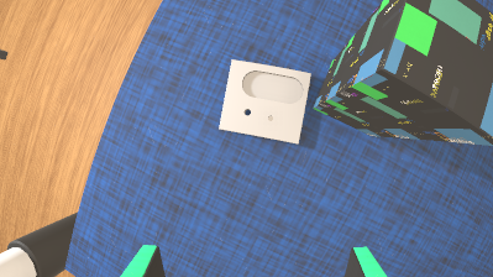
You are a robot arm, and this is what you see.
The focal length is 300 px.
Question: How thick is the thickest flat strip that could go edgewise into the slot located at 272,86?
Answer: 30 mm

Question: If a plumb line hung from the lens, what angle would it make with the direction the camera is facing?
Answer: 5 deg

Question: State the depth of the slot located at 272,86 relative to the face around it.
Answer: 6 mm

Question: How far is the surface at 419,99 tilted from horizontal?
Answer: 90 deg

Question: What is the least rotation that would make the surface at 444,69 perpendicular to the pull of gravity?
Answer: 0 deg

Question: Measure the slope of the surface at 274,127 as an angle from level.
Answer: 1 deg

